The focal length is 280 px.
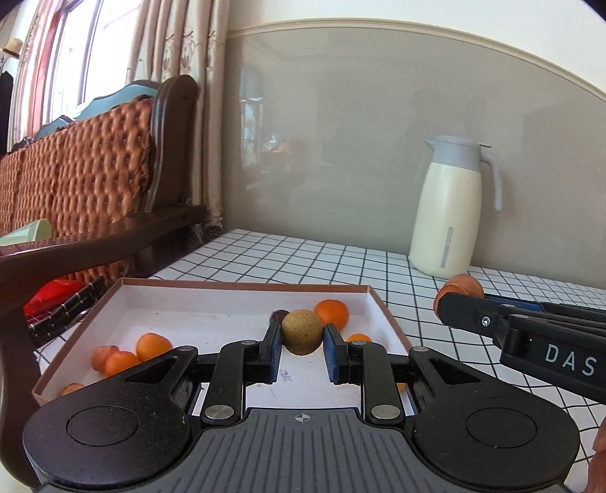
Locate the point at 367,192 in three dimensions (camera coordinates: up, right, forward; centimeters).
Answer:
(15.8, 14.7, 62.0)

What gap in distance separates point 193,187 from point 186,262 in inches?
10.55

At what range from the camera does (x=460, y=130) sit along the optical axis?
0.510m

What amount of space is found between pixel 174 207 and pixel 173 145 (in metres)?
0.146

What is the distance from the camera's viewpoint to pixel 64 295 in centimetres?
46.6

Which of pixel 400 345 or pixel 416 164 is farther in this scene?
pixel 416 164

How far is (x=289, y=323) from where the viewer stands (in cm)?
14.1

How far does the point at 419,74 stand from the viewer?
49.2cm

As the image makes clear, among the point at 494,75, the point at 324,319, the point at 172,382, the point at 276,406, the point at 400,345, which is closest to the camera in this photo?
the point at 172,382

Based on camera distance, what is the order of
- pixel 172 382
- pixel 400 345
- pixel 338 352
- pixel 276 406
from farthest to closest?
pixel 400 345, pixel 276 406, pixel 338 352, pixel 172 382

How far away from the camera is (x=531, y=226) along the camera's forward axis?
52.1 centimetres

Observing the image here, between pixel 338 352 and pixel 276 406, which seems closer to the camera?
pixel 338 352

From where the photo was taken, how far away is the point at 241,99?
620 mm

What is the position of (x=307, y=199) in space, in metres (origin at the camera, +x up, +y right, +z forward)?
(0.150, 0.011, 0.664)

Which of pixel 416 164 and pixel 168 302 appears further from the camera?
pixel 416 164

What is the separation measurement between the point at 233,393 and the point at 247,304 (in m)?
0.278

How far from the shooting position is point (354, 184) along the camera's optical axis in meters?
0.622

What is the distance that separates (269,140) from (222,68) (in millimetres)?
237

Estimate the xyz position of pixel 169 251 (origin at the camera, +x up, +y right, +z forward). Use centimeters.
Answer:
(2.4, -30.4, 59.6)

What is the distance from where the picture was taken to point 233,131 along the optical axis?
65.5 centimetres

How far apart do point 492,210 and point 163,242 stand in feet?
2.445

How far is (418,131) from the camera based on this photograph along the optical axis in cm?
54.1

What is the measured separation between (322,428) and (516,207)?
2.305 feet
